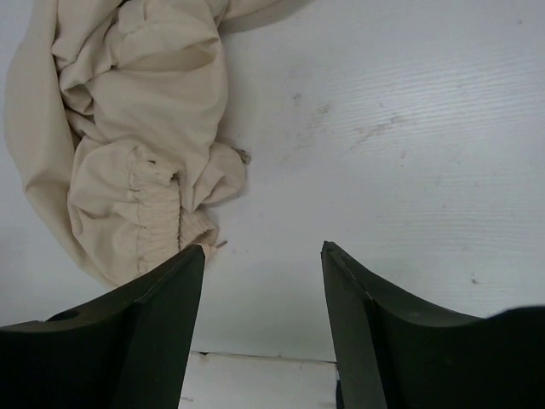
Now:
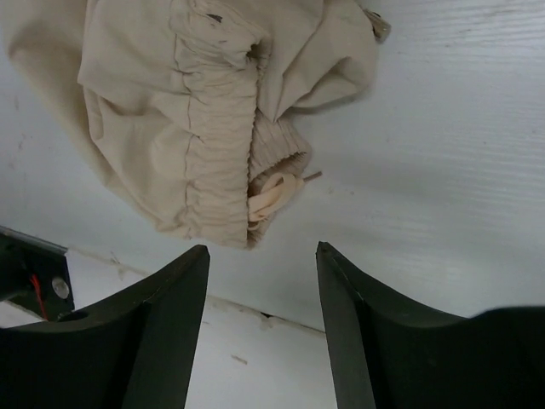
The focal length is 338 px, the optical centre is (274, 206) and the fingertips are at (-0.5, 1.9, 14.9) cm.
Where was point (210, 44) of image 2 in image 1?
[150, 174]
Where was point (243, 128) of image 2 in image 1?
[173, 218]
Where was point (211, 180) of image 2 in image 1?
[155, 253]
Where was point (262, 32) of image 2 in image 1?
[179, 166]
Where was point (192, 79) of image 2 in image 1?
[139, 193]
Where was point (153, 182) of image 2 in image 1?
[115, 261]
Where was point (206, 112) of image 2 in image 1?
[149, 211]
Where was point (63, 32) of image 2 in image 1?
[60, 174]
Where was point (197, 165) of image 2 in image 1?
[145, 245]
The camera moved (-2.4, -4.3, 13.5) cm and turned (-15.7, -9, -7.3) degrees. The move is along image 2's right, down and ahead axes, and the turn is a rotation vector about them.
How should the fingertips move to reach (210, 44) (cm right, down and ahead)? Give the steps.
Match in image 1: (150, 174)
Lens distortion: small, but there's too little parallax to triangulate reliably
Depth ≈ 17.0 cm
Right of the camera ≈ -3.2 cm
Down from the camera ≈ -8.3 cm
From the fingertips = (right, down, depth) - fingertips = (-3.2, -8.3, 17.0) - (-0.5, 1.9, 14.9) = (-2.7, -10.2, 2.1) cm
Would closing now pinch that exact spot? no
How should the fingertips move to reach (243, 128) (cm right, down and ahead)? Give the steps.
Match in image 1: (173, 218)
Lens distortion: small, but there's too little parallax to triangulate reliably
Depth ≈ 20.7 cm
Right of the camera = (x - centre x) * depth / focal length = (243 - 274) * 20.7 / 338 = -1.9 cm
Down from the camera = (y - centre y) * depth / focal length = (128 - 206) * 20.7 / 338 = -4.8 cm
From the fingertips = (right, down, depth) - fingertips = (-1.9, -4.8, 20.7) - (-0.5, 1.9, 14.9) = (-1.4, -6.7, 5.8) cm
Would closing now pinch that exact spot? no
